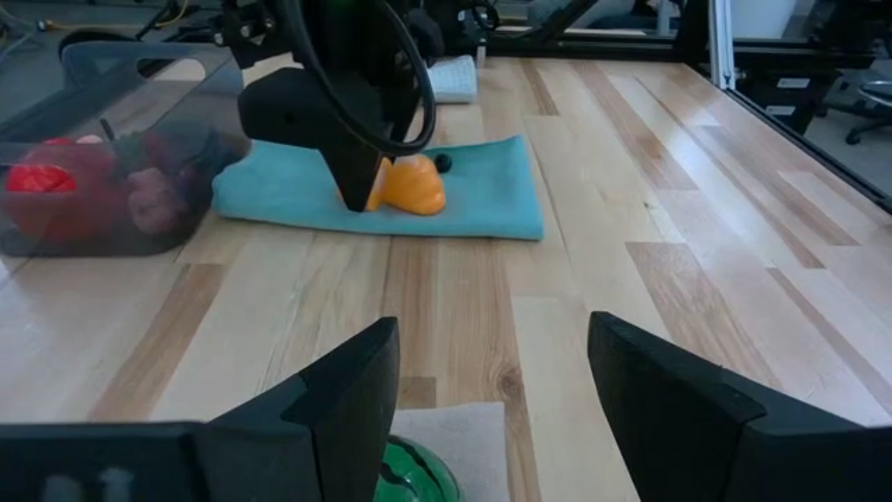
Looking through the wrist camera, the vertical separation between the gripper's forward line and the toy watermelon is 44 millimetres down.
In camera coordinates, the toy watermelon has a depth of 122 millimetres.
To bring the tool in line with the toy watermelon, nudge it left.
